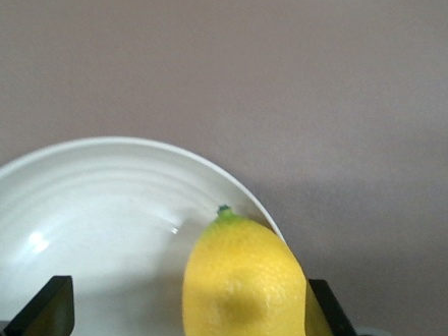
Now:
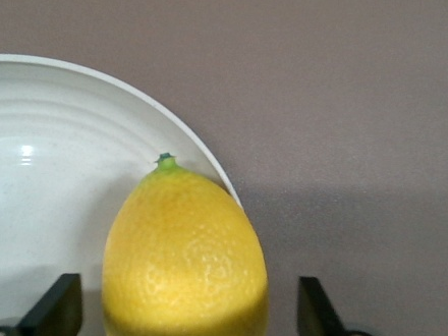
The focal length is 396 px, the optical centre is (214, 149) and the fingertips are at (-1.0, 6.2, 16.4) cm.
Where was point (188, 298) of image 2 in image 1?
[256, 320]
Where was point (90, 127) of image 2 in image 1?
[157, 184]
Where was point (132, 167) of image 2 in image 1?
[193, 212]
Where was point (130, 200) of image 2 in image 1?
[201, 245]
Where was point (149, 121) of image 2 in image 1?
[205, 177]
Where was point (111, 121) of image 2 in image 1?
[174, 178]
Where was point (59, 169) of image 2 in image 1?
[136, 219]
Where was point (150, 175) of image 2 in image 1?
[213, 224]
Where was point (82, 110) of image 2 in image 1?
[151, 172]
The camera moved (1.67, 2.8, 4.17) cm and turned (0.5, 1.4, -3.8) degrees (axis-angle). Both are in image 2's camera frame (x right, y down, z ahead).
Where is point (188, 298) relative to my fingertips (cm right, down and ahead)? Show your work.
Same point in image 1: (256, 320)
Lens distortion: small
Corrected for the turn = (256, 320) rotated by (-0.5, -1.4, 3.8) degrees = (235, 326)
Disparity in x = 235 − 188 = 47 px
Pixels from centre = 235 − 214 = 21 px
Depth = (focal length × move right − pixels from centre × move ahead) / disparity = (396 × 1.67 − 21 × 4.17) / 47 = (661.32 − 87.57) / 47 = 573.75 / 47 = 12.2 cm
Right of the camera = (x − centre x) × depth / focal length = (188 − 214) × 12.2 / 396 = -0.8 cm
Down from the camera = (y − centre y) × depth / focal length = (298 − 149) × 12.2 / 396 = 4.6 cm
From the fingertips = (right, down, depth) − fingertips = (-0.8, 4.6, 12.2) − (-1.0, 6.2, 16.4) = (0.2, -1.6, -4.2) cm
Between the fingers? no
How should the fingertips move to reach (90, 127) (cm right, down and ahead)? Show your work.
Same point in image 1: (157, 184)
Lens distortion: small
Corrected for the turn = (157, 184) rotated by (-0.5, -1.4, 3.8) degrees = (145, 183)
Disparity in y = 183 − 127 = 56 px
Pixels from centre = 183 − 149 = 34 px
Depth = (focal length × move down − pixels from centre × move ahead) / disparity = (396 × 2.8 − 34 × 4.17) / 56 = (1108.8 − 141.78) / 56 = 967.02 / 56 = 17.3 cm
Right of the camera = (x − centre x) × depth / focal length = (90 − 214) × 17.3 / 396 = -5.4 cm
Down from the camera = (y − centre y) × depth / focal length = (127 − 149) × 17.3 / 396 = -1.0 cm
From the fingertips = (right, down, depth) − fingertips = (-5.4, -1.0, 17.3) − (-1.0, 6.2, 16.4) = (-4.4, -7.2, 0.9) cm
Between the fingers? no
